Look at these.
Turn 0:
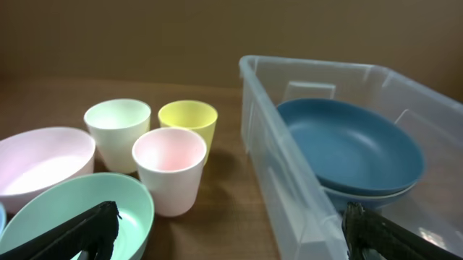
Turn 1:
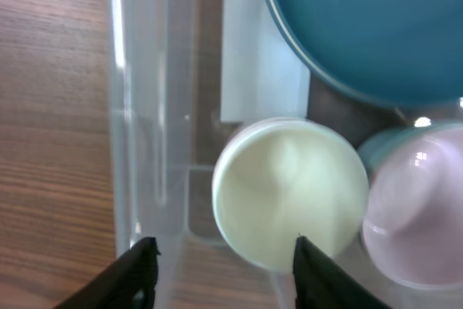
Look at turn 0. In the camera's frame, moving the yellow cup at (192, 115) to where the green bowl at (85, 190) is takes 10.0 centimetres to the left, 8.8 centimetres down and 9.4 centimetres back.
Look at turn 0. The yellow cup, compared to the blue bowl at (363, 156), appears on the left side in the image.
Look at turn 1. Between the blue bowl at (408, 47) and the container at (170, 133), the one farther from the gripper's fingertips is the blue bowl.
